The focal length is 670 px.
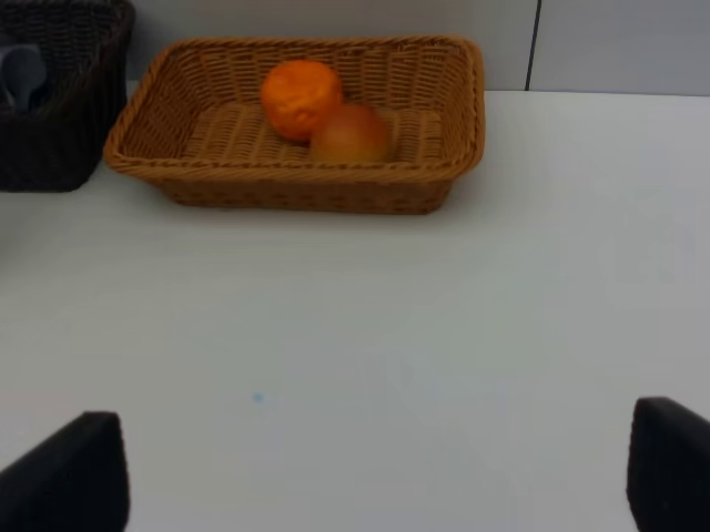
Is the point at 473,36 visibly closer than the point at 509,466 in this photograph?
No

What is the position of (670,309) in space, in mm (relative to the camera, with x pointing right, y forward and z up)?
(223, 486, -30)

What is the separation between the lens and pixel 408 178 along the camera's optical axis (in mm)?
500

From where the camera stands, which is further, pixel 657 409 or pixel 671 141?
pixel 671 141

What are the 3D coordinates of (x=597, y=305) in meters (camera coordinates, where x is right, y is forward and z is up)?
(0.173, 0.491, -0.027)

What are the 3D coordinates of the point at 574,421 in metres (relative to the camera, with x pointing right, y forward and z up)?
(0.136, 0.426, -0.096)

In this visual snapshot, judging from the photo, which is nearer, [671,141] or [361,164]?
[361,164]

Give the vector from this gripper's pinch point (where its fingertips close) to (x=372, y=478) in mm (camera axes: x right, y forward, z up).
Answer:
(6, 285, -96)

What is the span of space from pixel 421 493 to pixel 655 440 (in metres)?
0.30

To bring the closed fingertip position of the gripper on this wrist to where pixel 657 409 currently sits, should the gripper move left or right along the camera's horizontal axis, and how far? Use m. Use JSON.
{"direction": "right", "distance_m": 0.047}

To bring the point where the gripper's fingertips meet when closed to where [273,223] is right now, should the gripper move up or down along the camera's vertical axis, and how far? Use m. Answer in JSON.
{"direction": "up", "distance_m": 0.068}

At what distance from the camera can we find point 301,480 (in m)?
0.41

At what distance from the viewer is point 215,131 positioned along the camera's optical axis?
65.4 cm

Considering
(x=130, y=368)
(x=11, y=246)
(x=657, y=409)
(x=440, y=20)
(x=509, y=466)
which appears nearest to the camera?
(x=657, y=409)

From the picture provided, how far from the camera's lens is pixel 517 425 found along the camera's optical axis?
426 mm

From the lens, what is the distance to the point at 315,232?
0.56 m

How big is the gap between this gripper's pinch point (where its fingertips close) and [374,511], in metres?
0.29

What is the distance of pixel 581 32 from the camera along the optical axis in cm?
63.4

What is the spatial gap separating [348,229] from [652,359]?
24.6 cm

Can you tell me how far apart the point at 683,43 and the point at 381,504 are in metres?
0.51

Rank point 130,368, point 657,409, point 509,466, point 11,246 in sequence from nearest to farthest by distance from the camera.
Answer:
point 657,409 < point 509,466 < point 130,368 < point 11,246

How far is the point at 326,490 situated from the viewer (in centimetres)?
40.0

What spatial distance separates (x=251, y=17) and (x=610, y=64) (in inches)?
13.79

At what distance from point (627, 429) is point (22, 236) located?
0.48 metres

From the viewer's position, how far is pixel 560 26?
63.2cm

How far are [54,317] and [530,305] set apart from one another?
35.0 centimetres

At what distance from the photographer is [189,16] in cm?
67.4
